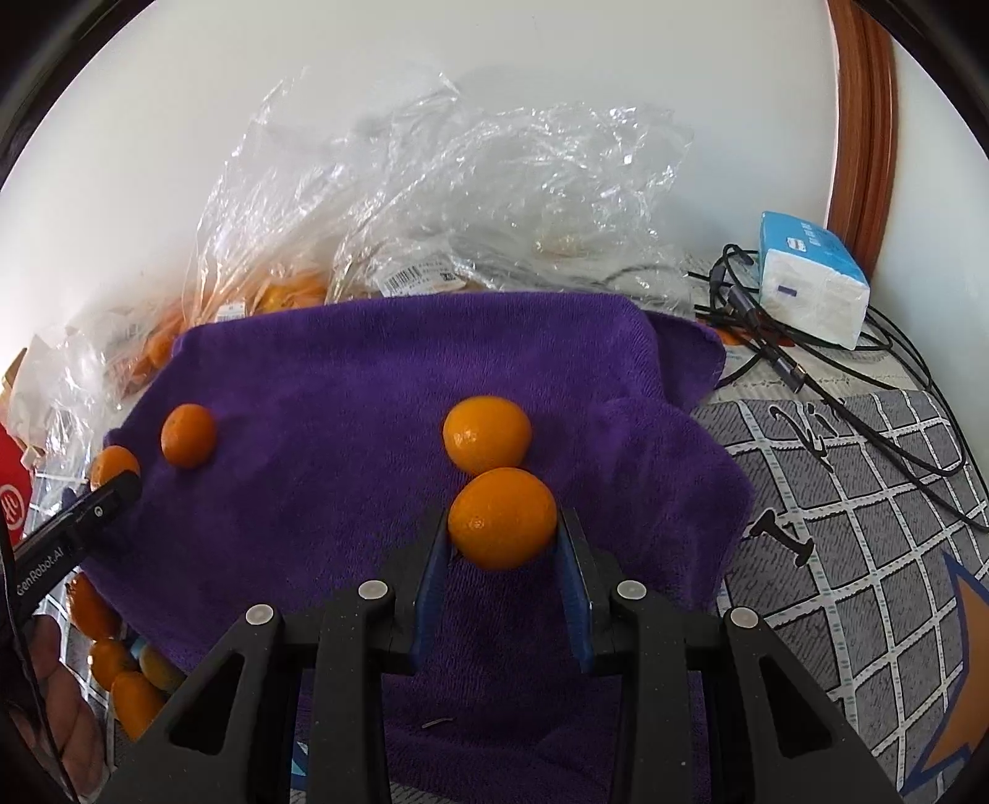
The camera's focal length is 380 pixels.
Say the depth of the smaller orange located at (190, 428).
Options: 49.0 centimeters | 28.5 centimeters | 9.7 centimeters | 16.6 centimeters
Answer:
16.6 centimeters
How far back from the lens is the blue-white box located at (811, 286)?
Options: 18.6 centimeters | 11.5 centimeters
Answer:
18.6 centimeters
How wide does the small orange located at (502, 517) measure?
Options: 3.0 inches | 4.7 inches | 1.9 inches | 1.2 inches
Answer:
1.2 inches
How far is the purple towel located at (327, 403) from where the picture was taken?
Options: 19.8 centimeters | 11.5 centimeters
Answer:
19.8 centimeters
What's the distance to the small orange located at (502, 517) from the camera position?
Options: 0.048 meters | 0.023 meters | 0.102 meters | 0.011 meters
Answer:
0.102 meters
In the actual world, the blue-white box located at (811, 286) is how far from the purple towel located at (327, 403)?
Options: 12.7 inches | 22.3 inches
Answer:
12.7 inches
